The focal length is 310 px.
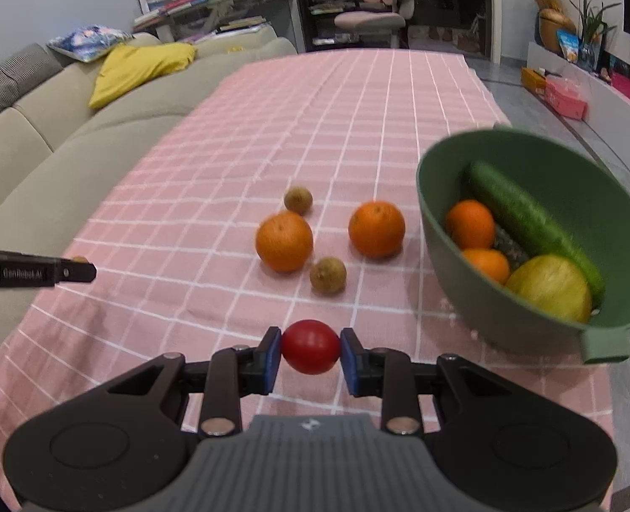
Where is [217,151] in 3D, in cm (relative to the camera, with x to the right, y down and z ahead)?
(-15.2, -16.3, 46.1)

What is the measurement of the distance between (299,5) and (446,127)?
2.689m

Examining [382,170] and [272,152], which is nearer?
[382,170]

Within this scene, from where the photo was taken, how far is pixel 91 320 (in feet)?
0.887

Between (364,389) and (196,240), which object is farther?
(196,240)

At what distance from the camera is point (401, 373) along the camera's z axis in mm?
81

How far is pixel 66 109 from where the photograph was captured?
0.918m

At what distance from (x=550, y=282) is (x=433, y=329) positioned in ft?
0.304

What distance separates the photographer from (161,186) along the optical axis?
0.421 meters

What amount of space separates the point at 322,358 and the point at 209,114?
2.075 feet

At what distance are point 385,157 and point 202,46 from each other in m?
1.503

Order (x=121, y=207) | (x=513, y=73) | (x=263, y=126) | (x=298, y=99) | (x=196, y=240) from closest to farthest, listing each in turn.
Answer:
(x=196, y=240) < (x=121, y=207) < (x=263, y=126) < (x=298, y=99) < (x=513, y=73)

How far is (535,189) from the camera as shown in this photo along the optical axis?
25.0 centimetres

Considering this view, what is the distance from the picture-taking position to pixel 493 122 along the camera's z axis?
428mm

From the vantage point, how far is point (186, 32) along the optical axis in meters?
1.573

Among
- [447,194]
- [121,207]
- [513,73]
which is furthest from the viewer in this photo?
[513,73]

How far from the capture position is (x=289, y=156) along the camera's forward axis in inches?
16.12

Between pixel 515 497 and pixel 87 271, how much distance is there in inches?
11.45

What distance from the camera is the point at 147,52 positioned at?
1097 mm

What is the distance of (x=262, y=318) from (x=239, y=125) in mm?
404

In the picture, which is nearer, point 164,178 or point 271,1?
point 164,178

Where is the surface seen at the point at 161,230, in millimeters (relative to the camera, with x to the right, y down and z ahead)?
(-182, -30, 347)

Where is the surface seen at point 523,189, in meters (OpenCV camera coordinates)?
(0.204, -0.066, 0.257)
